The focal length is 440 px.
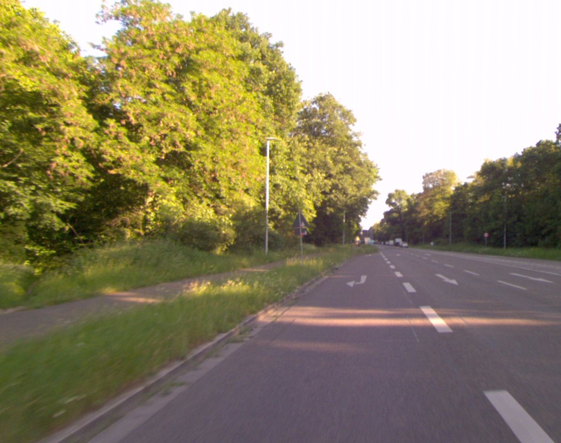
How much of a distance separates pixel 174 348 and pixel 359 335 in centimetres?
321

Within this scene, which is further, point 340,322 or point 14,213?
point 14,213

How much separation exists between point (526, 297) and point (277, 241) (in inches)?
1006

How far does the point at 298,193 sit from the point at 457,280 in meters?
21.5

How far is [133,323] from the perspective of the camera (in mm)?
7226

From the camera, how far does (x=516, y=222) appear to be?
58843mm

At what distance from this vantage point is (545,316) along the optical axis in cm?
848

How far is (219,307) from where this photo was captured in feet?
28.4

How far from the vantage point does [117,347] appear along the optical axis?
526 centimetres

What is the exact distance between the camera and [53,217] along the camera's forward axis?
24810 millimetres

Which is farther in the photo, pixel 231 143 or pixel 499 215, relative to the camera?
pixel 499 215

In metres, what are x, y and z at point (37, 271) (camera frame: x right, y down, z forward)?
(-13.41, 2.98, 28.68)

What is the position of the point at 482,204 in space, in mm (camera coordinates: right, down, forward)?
(35842, -3095, 71474)

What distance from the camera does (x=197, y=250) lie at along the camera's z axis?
20.9 m

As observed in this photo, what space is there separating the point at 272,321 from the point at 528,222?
5738 cm

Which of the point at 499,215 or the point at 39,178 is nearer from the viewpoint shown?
the point at 39,178

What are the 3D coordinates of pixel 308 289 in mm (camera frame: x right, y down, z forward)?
(1117, 2416, 15520)

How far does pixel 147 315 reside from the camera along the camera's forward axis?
727 cm

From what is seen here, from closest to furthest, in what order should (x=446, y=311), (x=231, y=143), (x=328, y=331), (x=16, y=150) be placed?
(x=328, y=331), (x=446, y=311), (x=16, y=150), (x=231, y=143)

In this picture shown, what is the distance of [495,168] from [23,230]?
215 feet

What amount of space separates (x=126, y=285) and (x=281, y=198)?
23874 mm

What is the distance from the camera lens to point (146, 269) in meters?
16.4

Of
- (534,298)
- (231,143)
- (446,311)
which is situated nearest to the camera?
(446,311)
